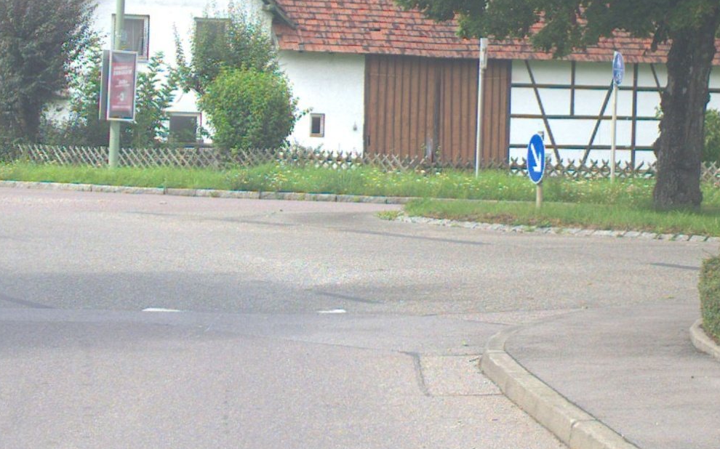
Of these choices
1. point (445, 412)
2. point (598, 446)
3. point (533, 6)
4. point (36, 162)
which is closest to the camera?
point (598, 446)

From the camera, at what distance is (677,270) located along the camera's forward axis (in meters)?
22.7

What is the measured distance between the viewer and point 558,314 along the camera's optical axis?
1788 centimetres

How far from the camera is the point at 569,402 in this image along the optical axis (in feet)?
39.4

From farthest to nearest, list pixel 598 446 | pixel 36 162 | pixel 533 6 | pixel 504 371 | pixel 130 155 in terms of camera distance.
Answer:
pixel 130 155
pixel 36 162
pixel 533 6
pixel 504 371
pixel 598 446

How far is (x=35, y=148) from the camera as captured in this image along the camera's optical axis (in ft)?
171

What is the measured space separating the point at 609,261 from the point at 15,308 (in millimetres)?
7287

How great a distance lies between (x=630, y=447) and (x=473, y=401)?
2588 mm

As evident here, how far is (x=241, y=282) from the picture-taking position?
2050 cm

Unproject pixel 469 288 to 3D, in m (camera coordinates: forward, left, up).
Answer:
(20.24, -0.88, -0.52)

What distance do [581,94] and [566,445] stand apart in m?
60.1

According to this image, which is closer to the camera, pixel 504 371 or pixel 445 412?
pixel 445 412

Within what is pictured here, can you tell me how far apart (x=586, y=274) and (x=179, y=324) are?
19.4 feet

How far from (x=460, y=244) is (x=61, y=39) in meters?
26.6

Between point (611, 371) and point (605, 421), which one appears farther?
point (611, 371)

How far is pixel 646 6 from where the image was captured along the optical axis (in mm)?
31142

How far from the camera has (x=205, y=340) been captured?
15.8m

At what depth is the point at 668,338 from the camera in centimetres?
1476

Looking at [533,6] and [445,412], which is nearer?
[445,412]

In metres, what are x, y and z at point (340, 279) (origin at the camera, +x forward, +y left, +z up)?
(21.12, 0.17, -0.46)

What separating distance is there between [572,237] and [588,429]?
52.8 feet

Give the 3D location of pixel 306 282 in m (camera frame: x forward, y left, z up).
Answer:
(20.63, 0.44, -0.48)

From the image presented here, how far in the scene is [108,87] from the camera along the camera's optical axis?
54.6 m
